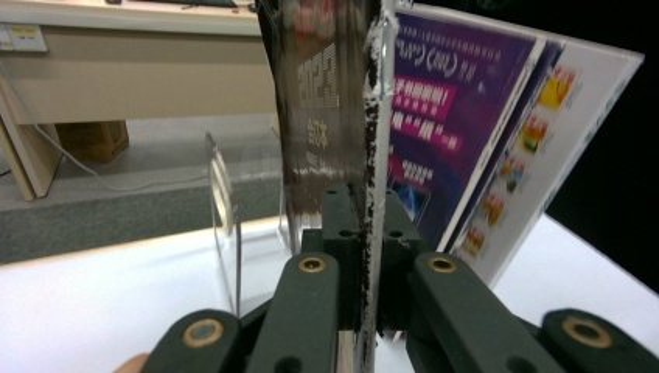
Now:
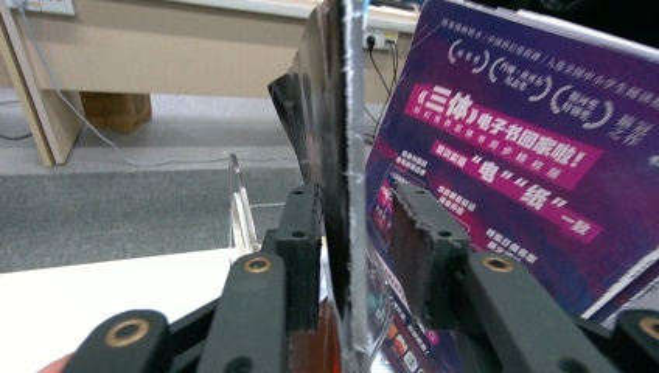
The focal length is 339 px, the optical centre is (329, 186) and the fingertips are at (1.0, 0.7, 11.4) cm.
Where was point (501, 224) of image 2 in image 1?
[410, 155]
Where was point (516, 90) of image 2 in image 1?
[407, 59]
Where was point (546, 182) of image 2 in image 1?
[430, 119]
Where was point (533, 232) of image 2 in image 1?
[428, 155]
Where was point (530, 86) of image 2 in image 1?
[414, 54]
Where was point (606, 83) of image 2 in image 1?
[452, 41]
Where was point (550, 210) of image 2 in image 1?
[435, 138]
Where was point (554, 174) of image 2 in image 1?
[434, 112]
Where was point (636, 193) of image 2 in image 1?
[476, 109]
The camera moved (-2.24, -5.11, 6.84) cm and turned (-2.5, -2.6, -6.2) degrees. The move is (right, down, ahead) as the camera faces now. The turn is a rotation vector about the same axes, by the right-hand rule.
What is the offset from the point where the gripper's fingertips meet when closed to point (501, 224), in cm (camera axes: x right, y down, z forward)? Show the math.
Same point in image 1: (410, 155)
Lens distortion: small
With the camera's turn undone = (410, 155) rotated by (2.5, 2.6, 6.2) degrees = (431, 150)
Disparity in y = 150 - 224 = -74 px
Pixels from centre = 150 - 186 = -36 px
Depth = (focal length * move down - pixels from centre * move ahead) / disparity = (339 * (-5.11) - (-36) * 6.84) / (-74) = (-1732.29 - (-246.24)) / (-74) = -1486.05 / (-74) = 20.1 cm
Right of the camera = (x - centre x) * depth / focal length = (501 - 329) * 20.1 / 339 = 10.2 cm
Down from the camera = (y - centre y) * depth / focal length = (224 - 186) * 20.1 / 339 = 2.3 cm
From the fingertips = (right, down, depth) - fingertips = (10.2, 2.3, 20.1) - (1.0, 0.7, 11.4) = (9.2, 1.6, 8.7) cm
If I closed now, would that point be between the fingertips? no
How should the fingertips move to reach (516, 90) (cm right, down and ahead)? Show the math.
Same point in image 1: (407, 59)
Lens distortion: small
With the camera's turn undone = (407, 59) rotated by (2.5, 2.6, 6.2) degrees = (439, 50)
Disparity in x = 439 - 516 = -77 px
Pixels from centre = 439 - 329 = 110 px
Depth = (focal length * move right - pixels from centre * move ahead) / disparity = (339 * (-2.24) - 110 * 6.84) / (-77) = (-759.36 - 752.4) / (-77) = -1511.76 / (-77) = 19.6 cm
Right of the camera ~ 11.0 cm
Down from the camera ~ -5.6 cm
From the fingertips = (right, down, depth) - fingertips = (11.0, -5.6, 19.6) - (1.0, 0.7, 11.4) = (10.0, -6.3, 8.2) cm
If I closed now, would that point be between the fingertips? no
